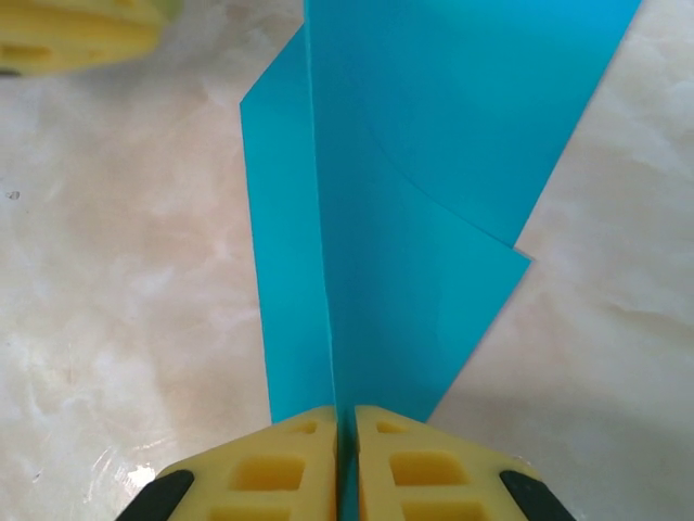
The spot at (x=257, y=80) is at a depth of 14cm.
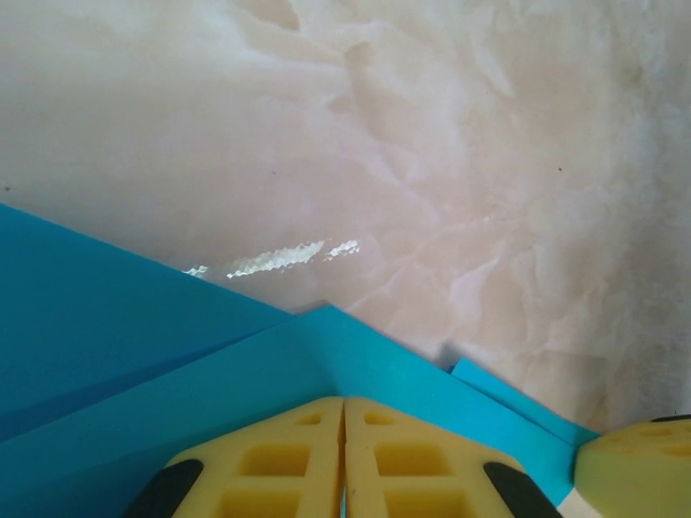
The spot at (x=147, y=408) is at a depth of 7cm.
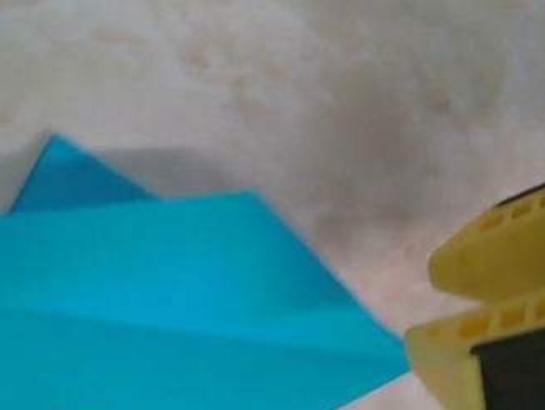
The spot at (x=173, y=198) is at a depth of 25cm.
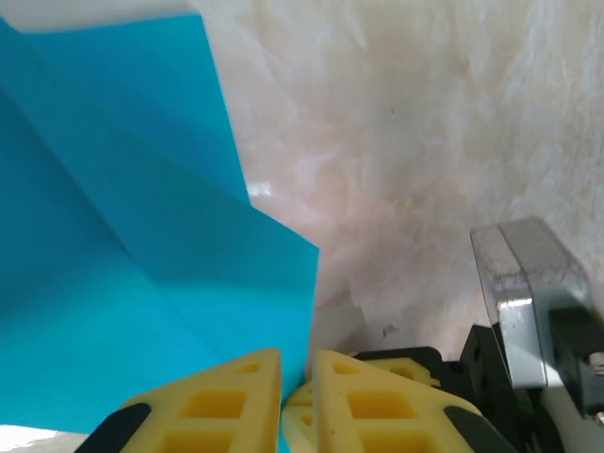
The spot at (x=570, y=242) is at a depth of 36cm.
